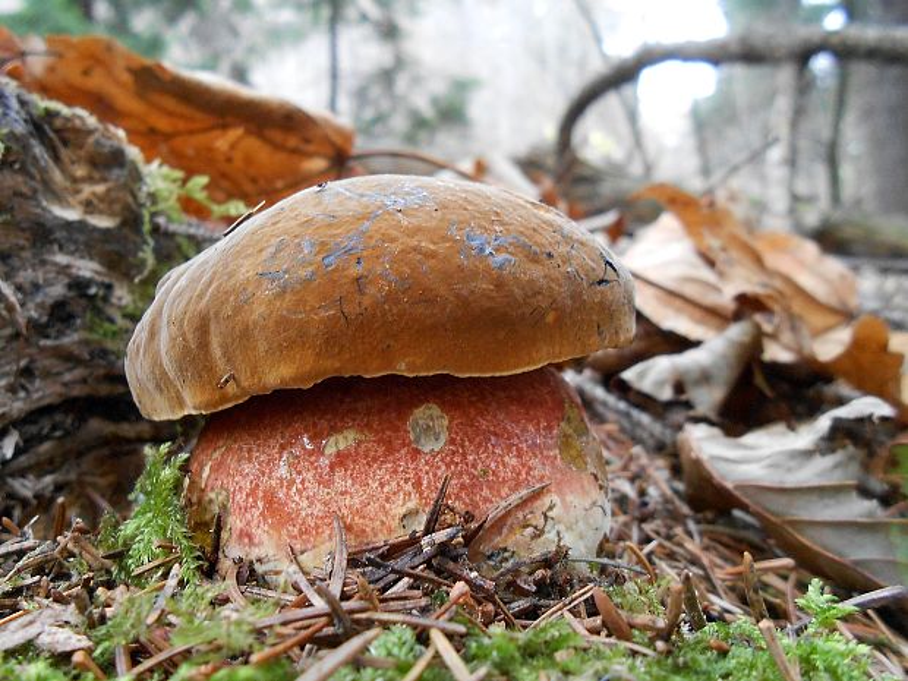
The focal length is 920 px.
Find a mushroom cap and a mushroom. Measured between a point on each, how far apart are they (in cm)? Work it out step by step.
Mushroom cap: at (377, 295), depth ≈ 16.8 cm
Mushroom: at (385, 369), depth ≈ 16.9 cm
Offset in the image plane ≈ 1.4 cm
Depth offset = 16.9 − 16.8 = 0.1 cm
Straight-line distance = √(offset in the image plane² + depth offset²) = √(1.4² + 0.1²) = 1.4 cm
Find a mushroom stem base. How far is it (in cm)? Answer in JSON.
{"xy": [399, 464], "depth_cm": 18.4}
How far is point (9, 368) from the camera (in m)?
0.226
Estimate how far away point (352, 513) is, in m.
0.181
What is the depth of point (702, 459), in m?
0.246
